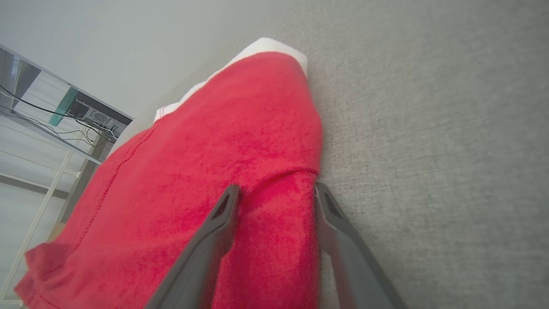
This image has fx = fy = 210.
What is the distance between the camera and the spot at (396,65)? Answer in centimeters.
About 10.7 centimeters
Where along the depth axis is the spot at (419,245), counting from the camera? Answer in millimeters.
About 72 millimeters
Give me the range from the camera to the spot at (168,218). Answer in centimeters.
About 10.8 centimeters
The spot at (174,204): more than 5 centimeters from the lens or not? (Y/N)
Y
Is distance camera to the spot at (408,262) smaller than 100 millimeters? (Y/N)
Y
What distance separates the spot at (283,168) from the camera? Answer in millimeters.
About 99 millimeters
